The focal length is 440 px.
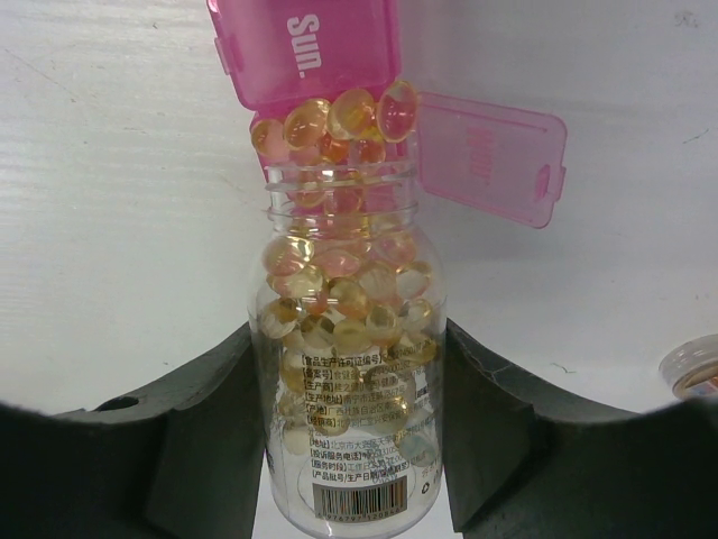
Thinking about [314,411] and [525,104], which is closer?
[314,411]

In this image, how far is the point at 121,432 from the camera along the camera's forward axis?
50 mm

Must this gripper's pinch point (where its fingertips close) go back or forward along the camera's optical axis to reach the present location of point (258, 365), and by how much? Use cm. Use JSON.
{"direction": "back", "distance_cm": 3.6}

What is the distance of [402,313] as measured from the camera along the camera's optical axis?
10.3 cm

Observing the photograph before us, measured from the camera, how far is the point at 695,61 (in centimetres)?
12.4

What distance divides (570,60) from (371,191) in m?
0.07

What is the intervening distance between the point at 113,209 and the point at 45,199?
0.02 metres

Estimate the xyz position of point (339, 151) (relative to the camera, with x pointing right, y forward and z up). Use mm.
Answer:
(-5, 106, 29)

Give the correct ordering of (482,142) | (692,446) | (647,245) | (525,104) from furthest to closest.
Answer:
(647,245) > (525,104) > (482,142) > (692,446)

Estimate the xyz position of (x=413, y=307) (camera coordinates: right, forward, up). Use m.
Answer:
(0.013, 0.105, -0.009)

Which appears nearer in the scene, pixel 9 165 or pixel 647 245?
pixel 9 165

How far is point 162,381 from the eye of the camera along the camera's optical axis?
3.50 inches

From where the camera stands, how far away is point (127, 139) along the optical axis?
0.14 meters

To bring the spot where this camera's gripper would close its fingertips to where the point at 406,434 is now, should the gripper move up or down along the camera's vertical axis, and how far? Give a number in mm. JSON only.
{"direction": "down", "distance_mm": 22}

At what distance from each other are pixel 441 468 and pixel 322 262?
2.65 inches

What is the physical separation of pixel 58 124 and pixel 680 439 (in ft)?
0.54

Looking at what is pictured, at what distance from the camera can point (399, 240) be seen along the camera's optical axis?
107 millimetres

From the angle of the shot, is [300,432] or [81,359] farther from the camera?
[81,359]

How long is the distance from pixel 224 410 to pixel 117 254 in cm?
11.1

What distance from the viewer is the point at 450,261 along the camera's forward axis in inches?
6.88

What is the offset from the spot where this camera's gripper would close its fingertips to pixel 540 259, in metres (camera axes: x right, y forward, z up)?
(0.074, 0.025, 0.021)

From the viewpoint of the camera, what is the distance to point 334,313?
3.96 inches

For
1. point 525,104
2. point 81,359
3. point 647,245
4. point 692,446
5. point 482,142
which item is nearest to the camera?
point 692,446

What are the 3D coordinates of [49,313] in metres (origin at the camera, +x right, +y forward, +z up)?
(-0.136, 0.191, -0.019)

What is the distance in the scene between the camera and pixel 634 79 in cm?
12.7

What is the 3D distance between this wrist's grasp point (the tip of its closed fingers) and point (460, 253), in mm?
53
